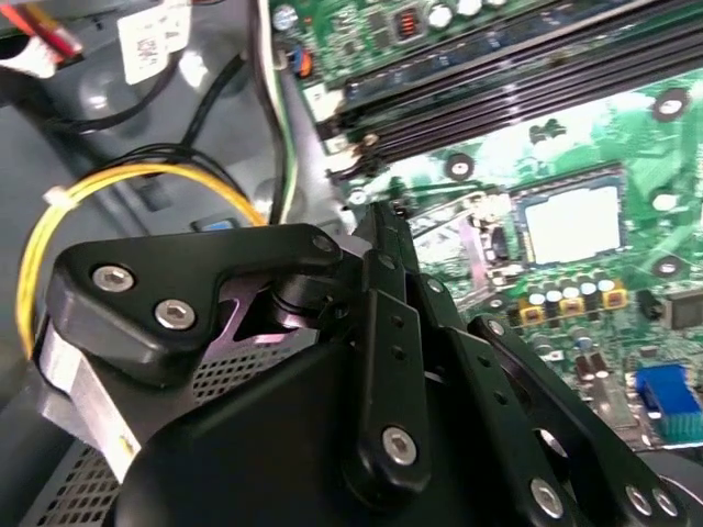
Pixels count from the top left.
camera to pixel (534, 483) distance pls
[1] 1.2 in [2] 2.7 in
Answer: [2]
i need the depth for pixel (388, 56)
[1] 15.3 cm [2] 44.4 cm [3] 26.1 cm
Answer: [1]
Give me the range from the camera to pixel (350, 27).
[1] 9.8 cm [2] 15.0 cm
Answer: [2]
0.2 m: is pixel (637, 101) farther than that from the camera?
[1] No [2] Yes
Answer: [1]
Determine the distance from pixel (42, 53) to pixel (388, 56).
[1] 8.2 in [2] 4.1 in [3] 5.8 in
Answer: [2]
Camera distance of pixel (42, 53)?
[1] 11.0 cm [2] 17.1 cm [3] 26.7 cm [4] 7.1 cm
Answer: [1]
